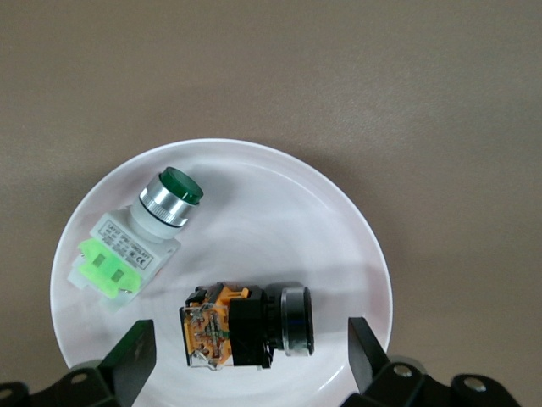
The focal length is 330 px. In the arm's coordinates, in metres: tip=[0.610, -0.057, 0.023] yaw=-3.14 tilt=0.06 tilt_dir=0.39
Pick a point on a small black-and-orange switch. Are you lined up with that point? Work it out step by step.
Small black-and-orange switch: at (247, 326)
Where the gripper would land: (251, 324)
Gap right in the image: about -0.001 m
Gap up in the image: about -0.001 m
Image right, in the arm's axes = (cos(yaw), sin(yaw)) = (cos(-3.14), sin(-3.14)) = (-1.000, -0.002)
Image up, in the arm's axes = (-sin(yaw), cos(yaw)) = (0.002, -1.000)
Move = gap right * image right + gap up * image up = -0.001 * (-1.000, -0.002) + (-0.001) * (0.002, -1.000) = (0.001, 0.001) m
Target = tip + move = (0.610, -0.057) + (0.001, 0.001) = (0.611, -0.056) m
Length of the move = sqrt(0.001^2 + 0.001^2) = 0.001 m
Lined up (within 0.02 m)? 0.001 < 0.02, so yes
